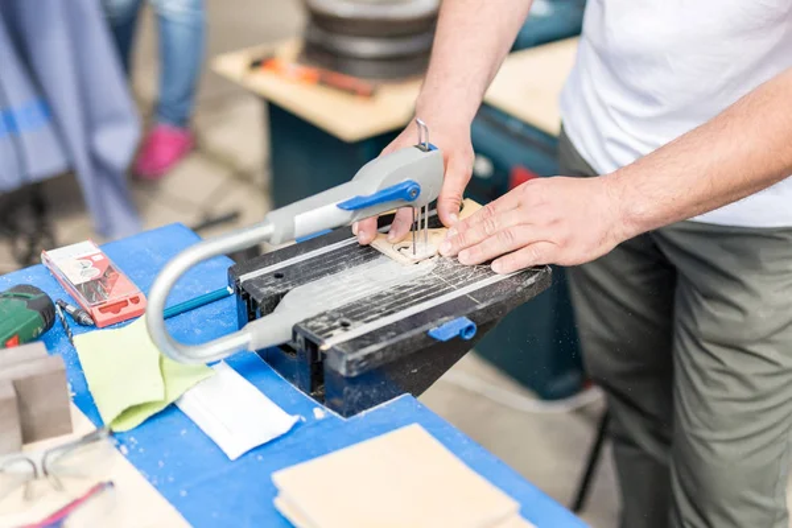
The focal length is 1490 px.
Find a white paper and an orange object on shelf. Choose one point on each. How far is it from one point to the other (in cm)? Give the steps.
White paper: at (234, 412), depth ≈ 133.7 cm
Orange object on shelf: at (316, 75), depth ≈ 255.1 cm
Offset in the image plane ≈ 45.5 cm
Depth offset = 255.1 - 133.7 = 121.4 cm
Straight-line distance = √(offset in the image plane² + depth offset²) = √(45.5² + 121.4²) = 129.6 cm
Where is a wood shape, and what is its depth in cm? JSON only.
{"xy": [421, 247], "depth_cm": 146.9}
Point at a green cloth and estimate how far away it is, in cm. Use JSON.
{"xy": [132, 375], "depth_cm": 136.2}
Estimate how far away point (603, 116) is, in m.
1.67
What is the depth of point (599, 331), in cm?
180.5
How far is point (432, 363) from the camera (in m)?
1.40
